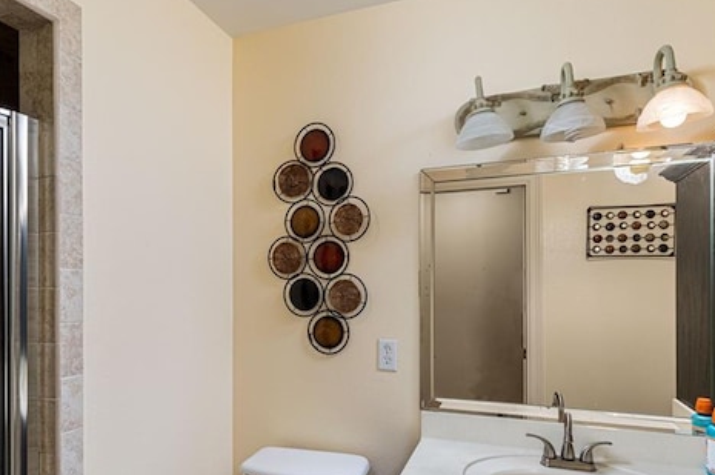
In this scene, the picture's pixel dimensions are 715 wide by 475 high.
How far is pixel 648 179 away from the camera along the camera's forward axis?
1510mm

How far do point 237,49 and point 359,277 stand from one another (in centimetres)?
112

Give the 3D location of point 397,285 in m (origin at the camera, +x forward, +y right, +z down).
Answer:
(1.76, 0.15, 0.18)

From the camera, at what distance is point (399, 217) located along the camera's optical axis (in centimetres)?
177

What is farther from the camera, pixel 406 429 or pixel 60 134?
pixel 406 429

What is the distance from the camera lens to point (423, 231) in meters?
1.73

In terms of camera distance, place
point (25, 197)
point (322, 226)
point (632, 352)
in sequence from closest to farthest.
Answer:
1. point (25, 197)
2. point (632, 352)
3. point (322, 226)

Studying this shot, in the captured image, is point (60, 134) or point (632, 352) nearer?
point (60, 134)

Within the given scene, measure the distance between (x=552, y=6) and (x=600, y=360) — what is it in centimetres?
117

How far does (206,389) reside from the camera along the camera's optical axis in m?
1.79

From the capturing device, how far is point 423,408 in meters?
1.66

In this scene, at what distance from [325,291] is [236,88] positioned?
0.96m

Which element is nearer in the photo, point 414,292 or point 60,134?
point 60,134

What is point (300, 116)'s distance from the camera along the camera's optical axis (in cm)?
194

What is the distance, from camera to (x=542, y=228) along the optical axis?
5.30 feet

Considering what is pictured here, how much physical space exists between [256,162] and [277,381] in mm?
915

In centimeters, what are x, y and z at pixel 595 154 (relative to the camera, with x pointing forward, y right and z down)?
(156, 76, -26)

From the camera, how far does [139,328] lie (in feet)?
4.83

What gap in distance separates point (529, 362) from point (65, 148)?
155 centimetres

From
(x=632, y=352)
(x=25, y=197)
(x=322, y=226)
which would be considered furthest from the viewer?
(x=322, y=226)

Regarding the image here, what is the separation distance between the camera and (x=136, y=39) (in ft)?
5.06

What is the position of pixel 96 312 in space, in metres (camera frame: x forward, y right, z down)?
(1.32, -0.75, 0.22)

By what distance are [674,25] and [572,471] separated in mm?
1386
